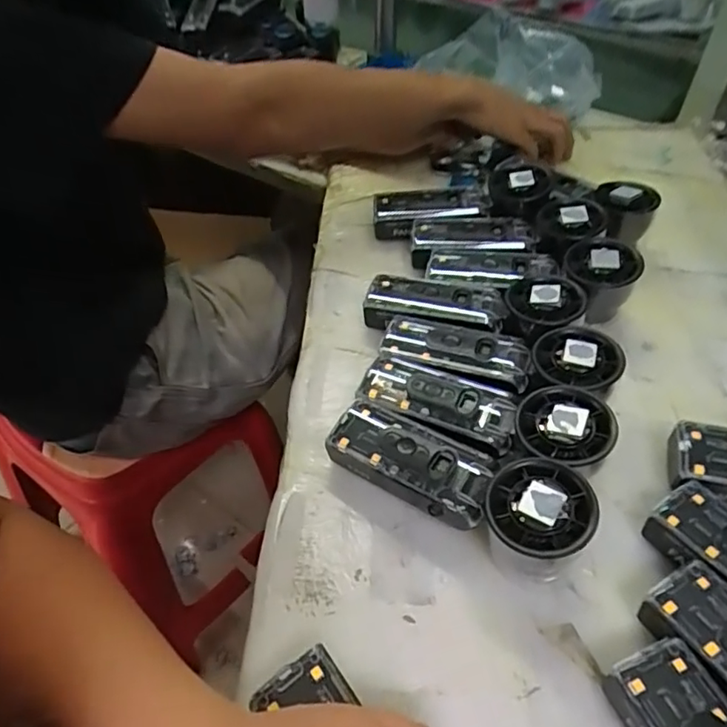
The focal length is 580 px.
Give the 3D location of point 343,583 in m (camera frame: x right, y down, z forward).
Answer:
(-0.012, 0.131, 0.341)

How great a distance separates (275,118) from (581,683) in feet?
1.534

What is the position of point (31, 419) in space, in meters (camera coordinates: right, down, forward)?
(-0.398, 0.067, 0.691)

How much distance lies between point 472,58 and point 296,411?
66.9cm

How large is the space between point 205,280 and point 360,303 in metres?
0.328

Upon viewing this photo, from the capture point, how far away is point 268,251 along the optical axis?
0.871 m

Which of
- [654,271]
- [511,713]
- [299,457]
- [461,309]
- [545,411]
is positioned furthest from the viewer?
[654,271]

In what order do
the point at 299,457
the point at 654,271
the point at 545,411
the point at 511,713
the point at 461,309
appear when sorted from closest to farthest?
the point at 511,713 < the point at 545,411 < the point at 299,457 < the point at 461,309 < the point at 654,271

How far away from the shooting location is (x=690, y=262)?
54.7cm

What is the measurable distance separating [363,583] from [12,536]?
0.194 m

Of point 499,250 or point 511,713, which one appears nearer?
point 511,713

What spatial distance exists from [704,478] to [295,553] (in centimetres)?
26.0

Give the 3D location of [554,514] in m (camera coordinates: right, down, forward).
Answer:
(0.103, 0.081, 0.309)

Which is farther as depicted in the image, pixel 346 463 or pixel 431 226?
pixel 431 226

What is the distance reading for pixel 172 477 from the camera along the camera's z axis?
30.89 inches

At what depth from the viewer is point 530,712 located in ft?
0.982

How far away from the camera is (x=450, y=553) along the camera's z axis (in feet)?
1.161

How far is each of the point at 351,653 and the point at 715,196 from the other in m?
0.596

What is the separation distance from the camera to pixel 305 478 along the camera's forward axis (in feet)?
1.293

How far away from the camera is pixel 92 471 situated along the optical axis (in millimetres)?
716

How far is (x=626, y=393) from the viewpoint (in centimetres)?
43.6

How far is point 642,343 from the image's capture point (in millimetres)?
476

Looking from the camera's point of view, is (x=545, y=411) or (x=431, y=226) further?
(x=431, y=226)
